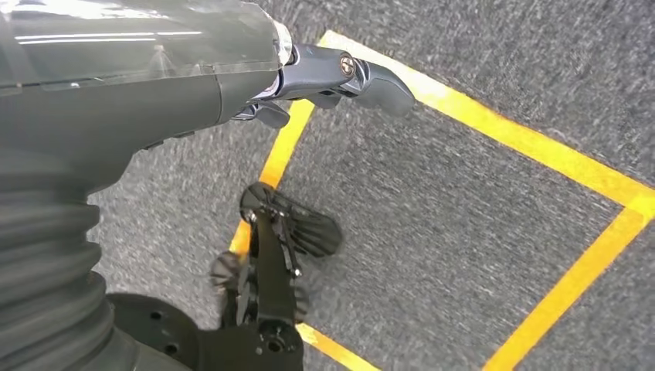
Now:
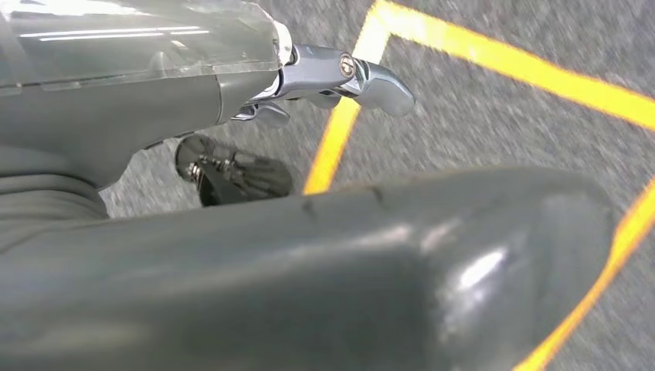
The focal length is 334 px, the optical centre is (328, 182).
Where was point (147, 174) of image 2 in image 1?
[175, 210]
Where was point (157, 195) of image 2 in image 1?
[182, 230]
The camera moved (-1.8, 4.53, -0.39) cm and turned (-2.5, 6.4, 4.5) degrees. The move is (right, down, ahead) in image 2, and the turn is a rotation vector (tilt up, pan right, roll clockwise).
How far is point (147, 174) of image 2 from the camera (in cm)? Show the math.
Match in image 1: (175, 210)
Lens distortion: small
With the camera's turn undone = (175, 210) rotated by (2.5, -6.4, -4.5) degrees = (130, 211)
Parallax in y = 211 - 174 = 37 px
Pixels from centre = 211 - 182 = 29 px
Depth = (focal length * move down - pixels from centre * move ahead) / parallax = (334 * 4.53 - 29 * (-0.39)) / 37 = (1513.02 - (-11.31)) / 37 = 1524.33 / 37 = 41.2 cm
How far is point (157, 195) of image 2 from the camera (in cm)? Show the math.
Match in image 1: (182, 230)
Lens distortion: small
With the camera's turn undone = (182, 230) rotated by (2.5, -6.4, -4.5) degrees = (140, 231)
Parallax in y = 231 - 195 = 36 px
Pixels from centre = 231 - 182 = 49 px
Depth = (focal length * move down - pixels from centre * move ahead) / parallax = (334 * 4.53 - 49 * (-0.39)) / 36 = (1513.02 - (-19.11)) / 36 = 1532.13 / 36 = 42.6 cm
